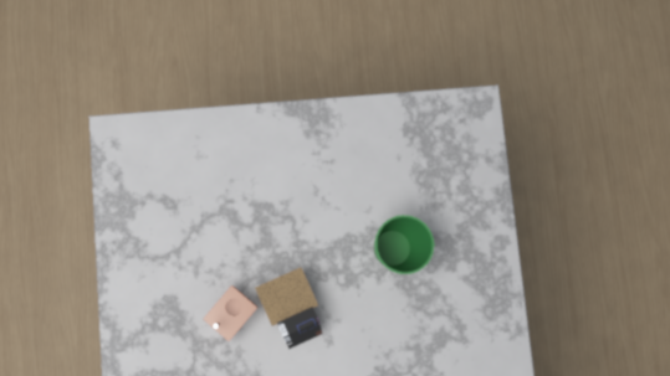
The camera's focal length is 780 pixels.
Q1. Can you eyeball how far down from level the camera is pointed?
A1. About 81°.

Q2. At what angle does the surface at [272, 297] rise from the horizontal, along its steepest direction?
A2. About 0°.

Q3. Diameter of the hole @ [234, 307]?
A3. About 25 mm.

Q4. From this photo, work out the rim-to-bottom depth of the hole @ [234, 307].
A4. About 13 mm.

